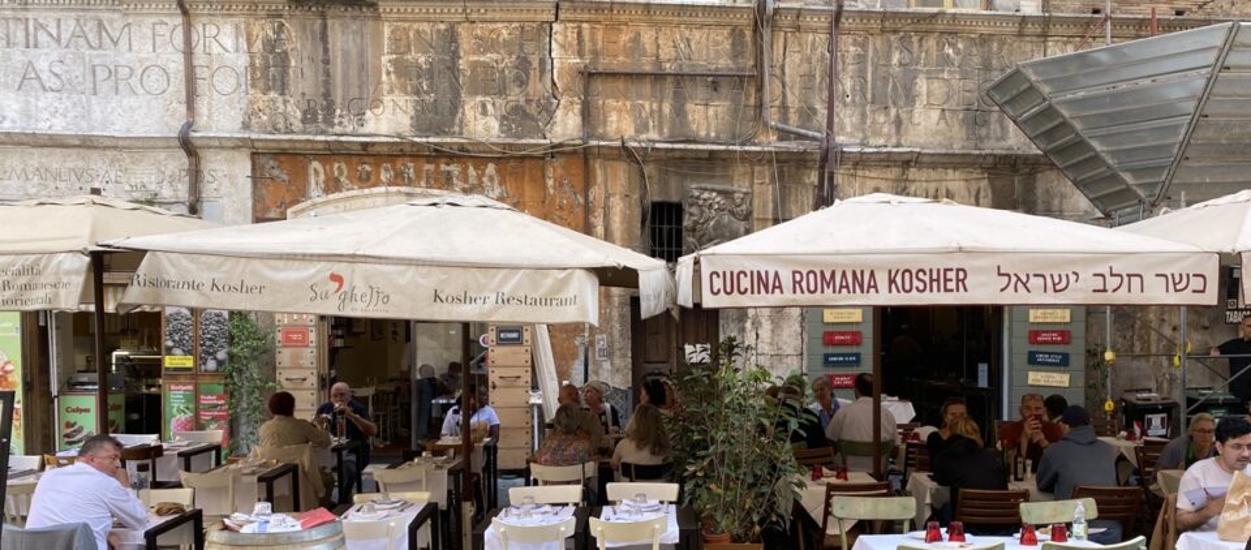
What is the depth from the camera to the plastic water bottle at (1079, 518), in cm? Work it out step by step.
Edge pixels: (1079, 501), (1079, 540)
Physical span across the line of sight: about 23.1 cm
Span in the image = 540 - 501 = 39 px
Focal length: about 1010 px
Distance from the camera = focal length * physical span / span in the image = 1010 * 23.1 / 39 = 598.2 cm
